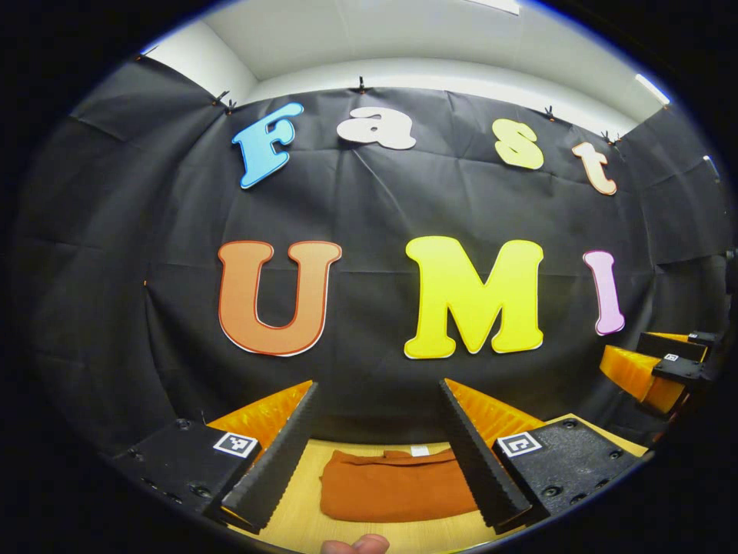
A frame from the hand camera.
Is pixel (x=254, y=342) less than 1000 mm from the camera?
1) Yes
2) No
1) Yes
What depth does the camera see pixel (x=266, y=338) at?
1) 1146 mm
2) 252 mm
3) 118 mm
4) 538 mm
4) 538 mm
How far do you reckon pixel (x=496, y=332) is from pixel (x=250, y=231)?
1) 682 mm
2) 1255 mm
1) 682 mm
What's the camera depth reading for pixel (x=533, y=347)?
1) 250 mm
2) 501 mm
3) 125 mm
2) 501 mm
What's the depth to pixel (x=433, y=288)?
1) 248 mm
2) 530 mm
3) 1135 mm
2) 530 mm
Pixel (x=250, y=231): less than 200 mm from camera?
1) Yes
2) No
2) No
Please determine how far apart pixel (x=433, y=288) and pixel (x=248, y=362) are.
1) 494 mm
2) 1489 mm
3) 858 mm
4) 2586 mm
1) 494 mm
